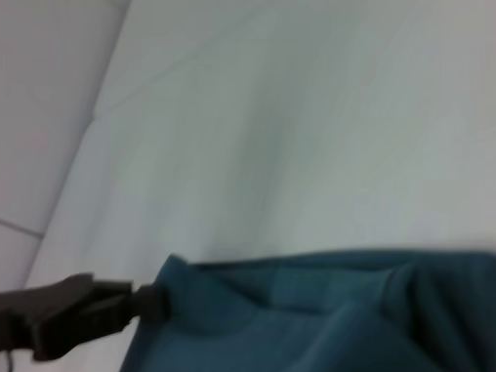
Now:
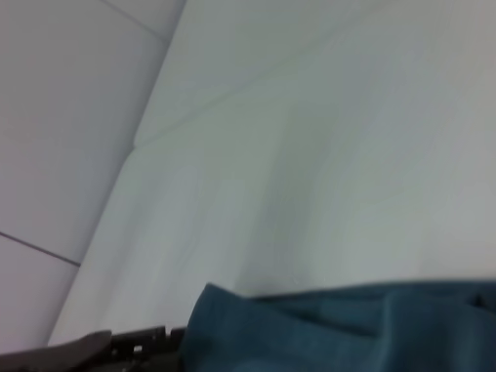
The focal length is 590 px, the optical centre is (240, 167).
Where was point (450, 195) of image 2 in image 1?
[381, 148]
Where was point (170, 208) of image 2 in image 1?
[129, 176]
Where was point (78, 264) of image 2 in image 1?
[41, 235]
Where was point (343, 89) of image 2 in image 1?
[288, 51]
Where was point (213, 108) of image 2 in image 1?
[168, 76]
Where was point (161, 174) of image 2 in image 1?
[120, 143]
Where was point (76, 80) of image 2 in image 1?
[32, 51]
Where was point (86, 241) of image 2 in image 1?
[49, 213]
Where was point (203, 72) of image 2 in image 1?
[159, 40]
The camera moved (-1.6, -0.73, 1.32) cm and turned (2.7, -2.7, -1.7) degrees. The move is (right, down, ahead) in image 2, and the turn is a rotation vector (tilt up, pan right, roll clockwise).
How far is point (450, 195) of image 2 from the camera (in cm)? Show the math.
Match in image 1: (381, 148)
Lens distortion: small
With the camera's turn undone = (381, 148) rotated by (-2.7, 2.7, 1.7) degrees = (411, 180)
Disparity in x = 411 - 450 = -39 px
Pixels from centre = 411 - 240 = 171 px
Depth = (focal length × move right - pixels from centre × move ahead) / disparity = (590 × (-1.6) - 171 × 1.32) / (-39) = (-944 - 225.72) / (-39) = -1169.72 / (-39) = 30.0 cm
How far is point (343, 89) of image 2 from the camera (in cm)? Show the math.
Match in image 1: (288, 51)
Lens distortion: small
With the camera's turn undone = (288, 51) rotated by (-2.7, 2.7, 1.7) degrees = (319, 81)
Disparity in x = 319 - 343 = -24 px
Pixels from centre = 319 - 240 = 79 px
Depth = (focal length × move right - pixels from centre × move ahead) / disparity = (590 × (-1.6) - 79 × 1.32) / (-24) = (-944 - 104.28) / (-24) = -1048.28 / (-24) = 43.7 cm
